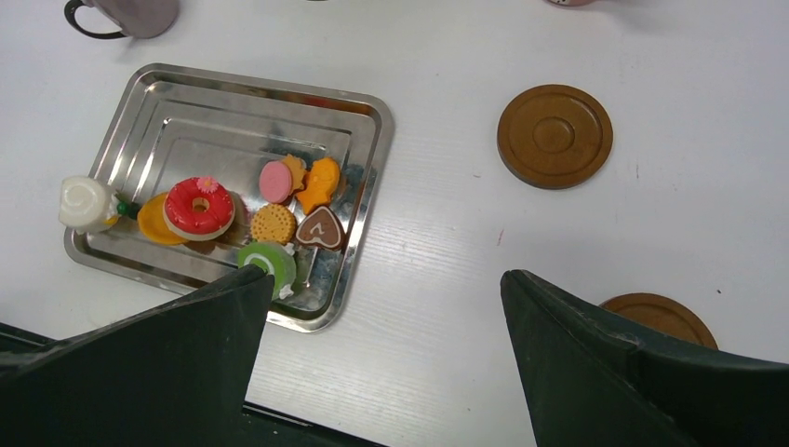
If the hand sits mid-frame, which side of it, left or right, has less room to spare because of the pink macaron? left
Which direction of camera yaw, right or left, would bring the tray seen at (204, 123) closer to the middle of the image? left
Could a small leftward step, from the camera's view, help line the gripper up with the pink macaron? yes
